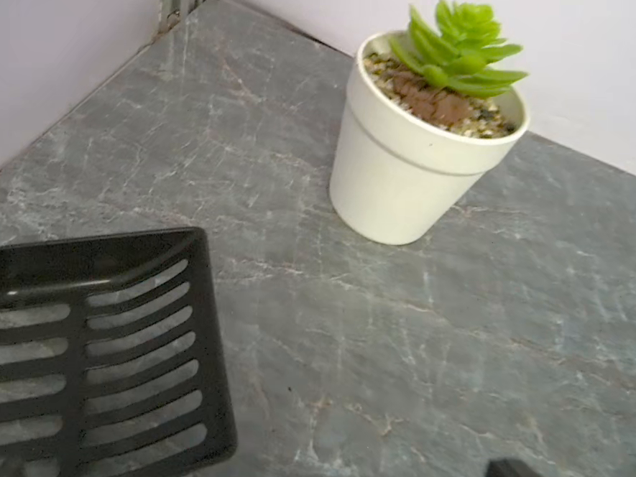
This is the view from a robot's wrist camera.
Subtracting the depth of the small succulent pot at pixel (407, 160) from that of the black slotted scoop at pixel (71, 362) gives -55 mm.
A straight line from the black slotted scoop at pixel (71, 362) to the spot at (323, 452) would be 115 mm long.
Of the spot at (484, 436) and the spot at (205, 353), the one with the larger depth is the spot at (484, 436).
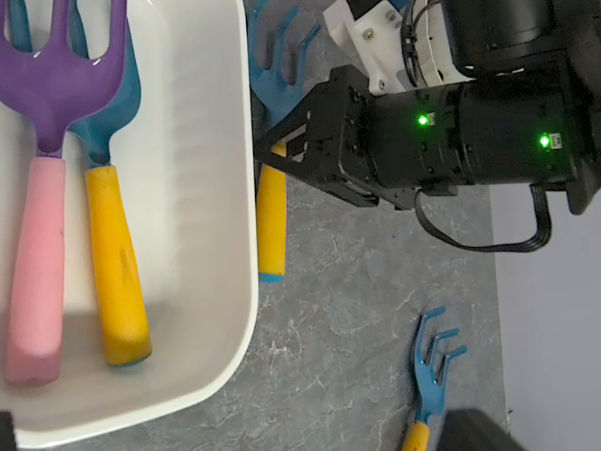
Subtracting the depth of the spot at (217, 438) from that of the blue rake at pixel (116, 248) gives -80 mm.
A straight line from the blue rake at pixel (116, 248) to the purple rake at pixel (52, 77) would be 91 mm long.
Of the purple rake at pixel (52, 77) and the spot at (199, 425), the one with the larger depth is the spot at (199, 425).
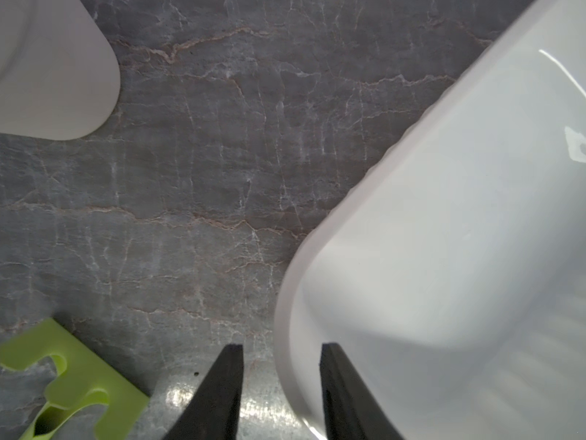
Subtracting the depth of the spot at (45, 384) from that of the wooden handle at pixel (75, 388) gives -21 mm.
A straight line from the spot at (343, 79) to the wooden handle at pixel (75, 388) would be 216 mm long.
